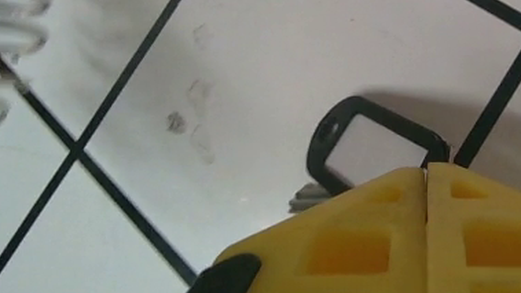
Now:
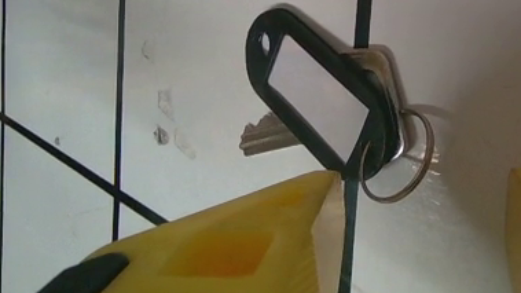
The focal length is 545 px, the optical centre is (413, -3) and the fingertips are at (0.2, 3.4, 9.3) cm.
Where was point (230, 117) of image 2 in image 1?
[279, 152]
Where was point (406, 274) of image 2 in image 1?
out of view
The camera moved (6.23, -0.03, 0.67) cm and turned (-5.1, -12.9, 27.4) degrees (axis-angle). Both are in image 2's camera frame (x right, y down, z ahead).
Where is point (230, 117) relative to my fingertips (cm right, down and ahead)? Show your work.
In image 1: (279, 152)
Lens distortion: small
Without the rotation = (279, 152) rotated by (5.1, 12.9, -27.4) degrees = (473, 114)
Disparity in x = 473 - 230 = 243 px
Pixels from centre = 473 - 413 = 60 px
Depth = (focal length * move right - pixels from centre * move ahead) / disparity = (545 * 6.23 - 60 * 0.67) / 243 = (3395.35 - 40.2) / 243 = 3355.15 / 243 = 13.8 cm
Right of the camera = (x - centre x) * depth / focal length = (230 - 413) * 13.8 / 545 = -4.6 cm
Down from the camera = (y - centre y) * depth / focal length = (117 - (-3)) * 13.8 / 545 = 3.0 cm
Offset = (right, down, depth) - fingertips = (-4.6, 3.0, 13.8) - (0.2, 3.4, 9.3) = (-4.8, -0.4, 4.5) cm
If I closed now, would that point be between the fingertips? no
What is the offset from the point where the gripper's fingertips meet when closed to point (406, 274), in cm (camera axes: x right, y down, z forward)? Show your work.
In image 1: out of view, so can't triangulate
Depth by eye: about 10.8 cm
Right of the camera = (x - centre x) * depth / focal length = (406 - 413) * 10.8 / 545 = -0.1 cm
Down from the camera = (y - centre y) * depth / focal length = (274 - (-3)) * 10.8 / 545 = 5.5 cm
Offset = (right, down, depth) - fingertips = (-0.1, 5.5, 10.8) - (0.2, 3.4, 9.3) = (-0.3, 2.1, 1.5) cm
If I closed now, would that point be between the fingertips? no
